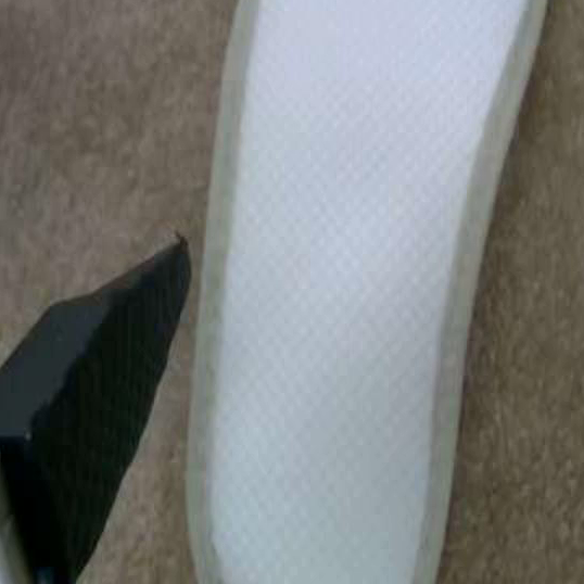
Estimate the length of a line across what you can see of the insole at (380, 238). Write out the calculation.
Real span ≈ 9.3 cm
Endpoints: (207, 205), (481, 258)
Span in pixels = √((481 - 207)² + (258 - 205)²) = 279 px
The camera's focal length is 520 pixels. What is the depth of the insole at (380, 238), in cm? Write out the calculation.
Depth = focal length × real span / span in pixels = 520 × 9.3 / 279 = 17.3 cm
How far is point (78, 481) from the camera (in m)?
0.08
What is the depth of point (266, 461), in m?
0.16
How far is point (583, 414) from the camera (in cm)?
15.7
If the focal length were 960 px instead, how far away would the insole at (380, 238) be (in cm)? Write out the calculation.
Depth = focal length × real span / span in pixels = 960 × 9.3 / 279 = 32.0 cm
